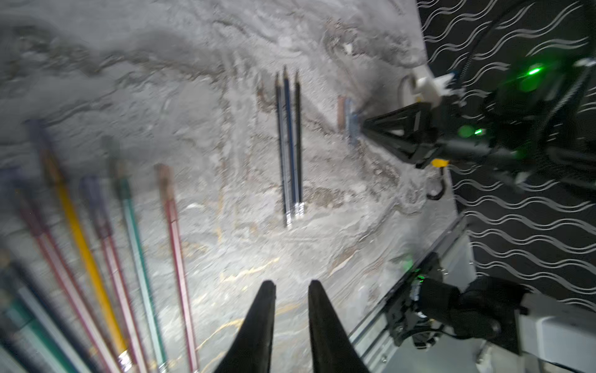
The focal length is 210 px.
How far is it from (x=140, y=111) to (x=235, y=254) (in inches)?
6.13

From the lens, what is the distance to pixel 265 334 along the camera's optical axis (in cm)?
7.6

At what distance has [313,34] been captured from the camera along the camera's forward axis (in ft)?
1.013

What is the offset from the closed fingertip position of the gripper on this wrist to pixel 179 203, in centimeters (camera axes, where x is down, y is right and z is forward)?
(-2.7, -10.7, 10.2)

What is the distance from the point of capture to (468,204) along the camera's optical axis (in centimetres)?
56.0

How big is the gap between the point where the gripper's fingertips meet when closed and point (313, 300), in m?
0.014

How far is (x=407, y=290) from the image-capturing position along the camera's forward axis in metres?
0.377

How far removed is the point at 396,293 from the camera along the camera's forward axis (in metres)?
0.370

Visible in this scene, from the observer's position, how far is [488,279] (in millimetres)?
328

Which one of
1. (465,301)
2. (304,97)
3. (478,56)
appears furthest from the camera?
(478,56)

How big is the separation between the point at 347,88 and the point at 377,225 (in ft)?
0.725

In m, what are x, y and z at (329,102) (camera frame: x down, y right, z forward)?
(-0.105, 0.055, 0.317)

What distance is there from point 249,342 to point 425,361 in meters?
0.520

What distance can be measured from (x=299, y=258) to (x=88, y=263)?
20.1 cm

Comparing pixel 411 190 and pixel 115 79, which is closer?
pixel 115 79

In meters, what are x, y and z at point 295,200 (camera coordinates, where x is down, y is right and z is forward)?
(0.028, 0.003, 0.268)

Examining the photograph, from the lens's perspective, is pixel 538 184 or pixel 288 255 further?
pixel 538 184

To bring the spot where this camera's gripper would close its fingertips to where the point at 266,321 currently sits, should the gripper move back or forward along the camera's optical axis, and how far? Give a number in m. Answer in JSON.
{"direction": "back", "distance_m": 0.019}

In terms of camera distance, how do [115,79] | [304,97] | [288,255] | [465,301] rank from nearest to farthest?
[115,79] → [288,255] → [304,97] → [465,301]

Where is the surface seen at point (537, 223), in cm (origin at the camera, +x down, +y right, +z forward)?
(9.9, 54.5, 46.4)

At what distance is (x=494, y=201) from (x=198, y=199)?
67.0cm

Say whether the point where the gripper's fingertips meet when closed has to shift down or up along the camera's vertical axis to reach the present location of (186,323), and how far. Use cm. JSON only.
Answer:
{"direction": "down", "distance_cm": 7.7}

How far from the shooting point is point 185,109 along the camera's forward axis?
20.6 cm

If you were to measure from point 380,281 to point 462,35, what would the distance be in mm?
561

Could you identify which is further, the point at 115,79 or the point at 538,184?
the point at 538,184

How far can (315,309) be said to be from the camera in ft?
0.251

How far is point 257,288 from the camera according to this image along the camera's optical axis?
0.233 m
